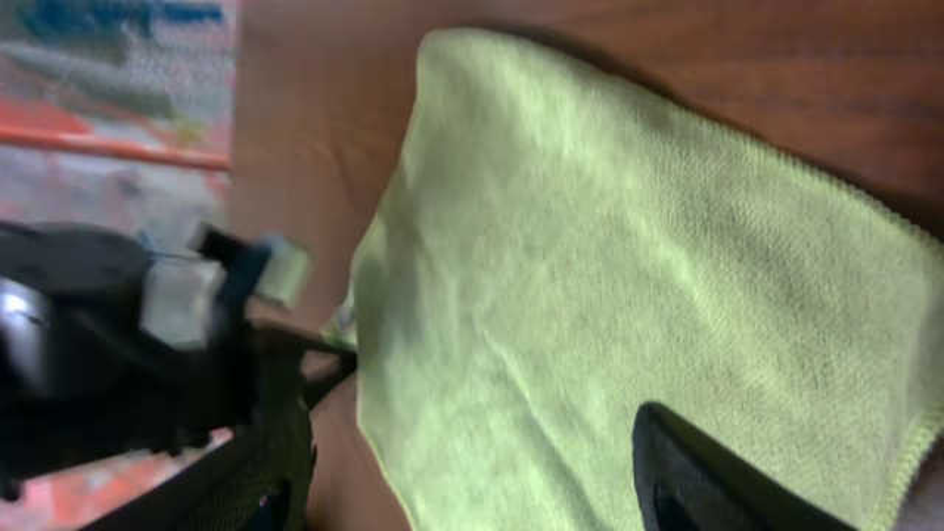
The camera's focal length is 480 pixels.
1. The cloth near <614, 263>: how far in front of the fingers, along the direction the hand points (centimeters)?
around 10.6 centimeters
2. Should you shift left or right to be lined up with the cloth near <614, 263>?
right
